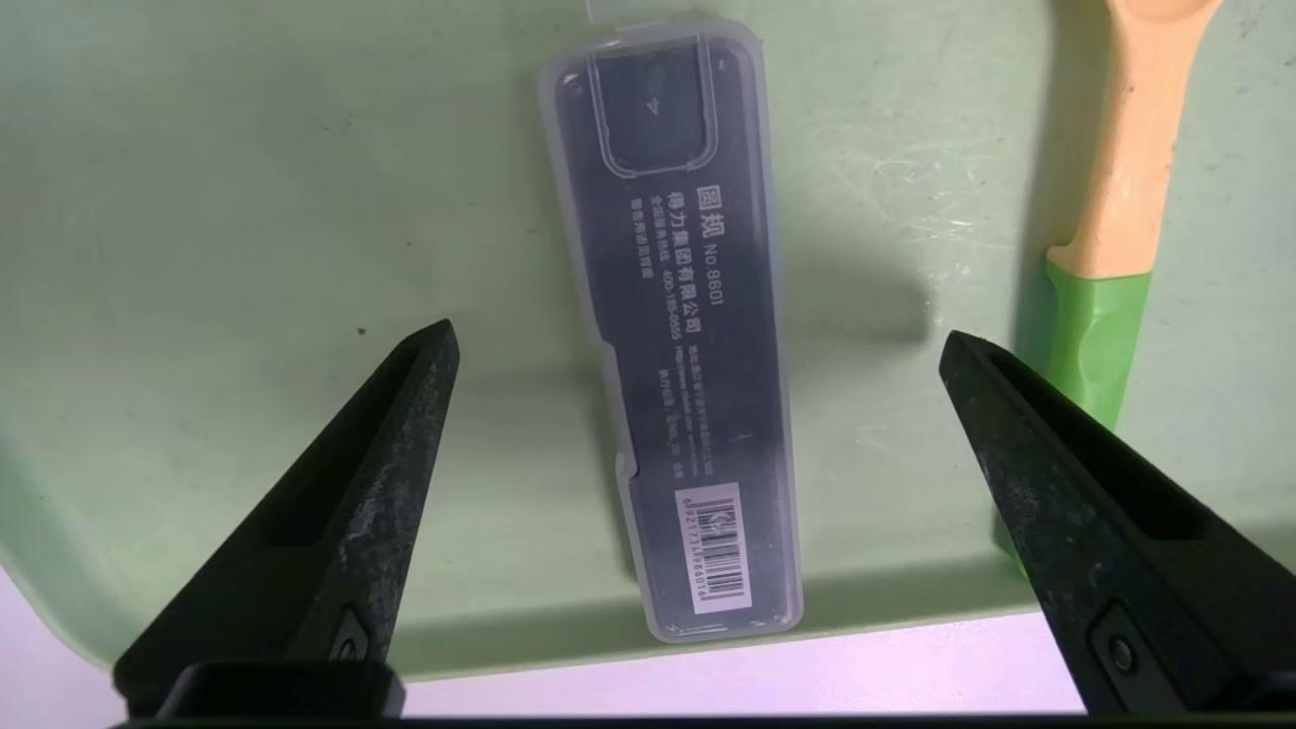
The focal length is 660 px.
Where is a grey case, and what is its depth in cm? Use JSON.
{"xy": [699, 394], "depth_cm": 12.2}
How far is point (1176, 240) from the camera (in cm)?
12.6
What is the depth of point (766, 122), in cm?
10.5
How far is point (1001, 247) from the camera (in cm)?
12.6
